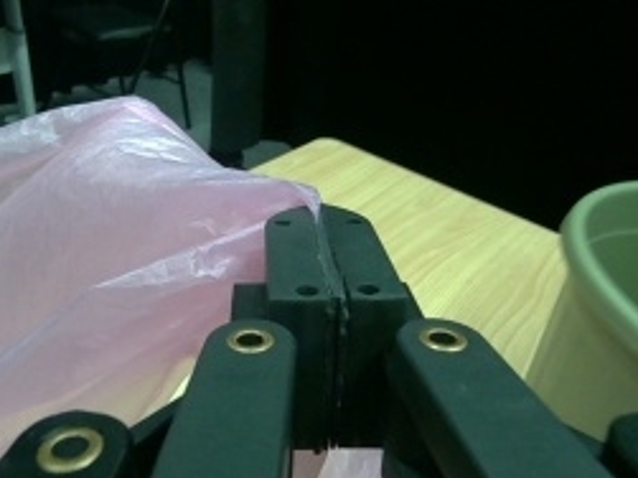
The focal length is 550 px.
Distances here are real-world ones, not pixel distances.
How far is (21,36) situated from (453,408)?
2.195 metres

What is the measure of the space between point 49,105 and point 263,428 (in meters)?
2.487

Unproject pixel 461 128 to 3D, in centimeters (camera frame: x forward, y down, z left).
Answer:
(145.6, -28.4, -36.0)

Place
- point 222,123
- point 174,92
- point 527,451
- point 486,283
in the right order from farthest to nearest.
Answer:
point 174,92, point 222,123, point 486,283, point 527,451

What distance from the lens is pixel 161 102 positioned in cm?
234.1

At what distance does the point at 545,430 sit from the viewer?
6.0cm

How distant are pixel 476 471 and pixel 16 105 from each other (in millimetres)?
2491

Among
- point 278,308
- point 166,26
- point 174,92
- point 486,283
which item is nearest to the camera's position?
point 278,308

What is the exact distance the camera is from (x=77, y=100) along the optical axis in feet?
7.427

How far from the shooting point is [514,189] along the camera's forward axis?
56.77 inches

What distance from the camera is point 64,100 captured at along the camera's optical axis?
2.256m

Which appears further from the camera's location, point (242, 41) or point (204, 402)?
point (242, 41)

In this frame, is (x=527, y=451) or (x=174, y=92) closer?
(x=527, y=451)

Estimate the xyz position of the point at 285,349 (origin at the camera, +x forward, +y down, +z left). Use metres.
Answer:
(0.072, 0.015, 0.005)

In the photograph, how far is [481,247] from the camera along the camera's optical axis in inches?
24.88

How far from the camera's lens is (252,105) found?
172.0 centimetres

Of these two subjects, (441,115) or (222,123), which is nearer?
(441,115)

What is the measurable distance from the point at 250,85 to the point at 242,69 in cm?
5.4

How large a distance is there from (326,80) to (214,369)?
165.0 centimetres

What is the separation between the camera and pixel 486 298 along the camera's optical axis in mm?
557

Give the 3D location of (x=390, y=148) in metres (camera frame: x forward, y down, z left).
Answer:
(1.607, -0.258, -0.198)

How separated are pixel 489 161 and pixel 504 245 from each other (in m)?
0.862

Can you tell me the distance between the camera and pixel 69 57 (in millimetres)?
2204
